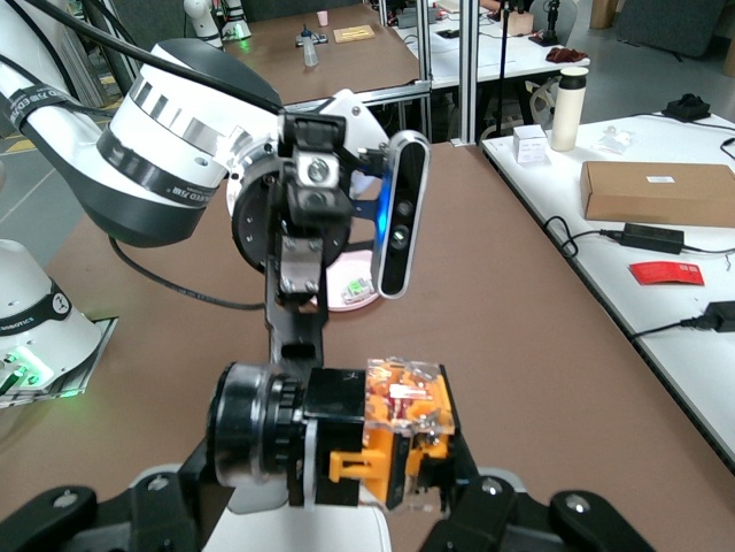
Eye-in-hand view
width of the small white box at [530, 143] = 0.09 meters
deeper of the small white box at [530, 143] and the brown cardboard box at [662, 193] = the small white box
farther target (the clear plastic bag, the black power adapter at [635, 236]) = the clear plastic bag
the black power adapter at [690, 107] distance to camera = 1.32 meters
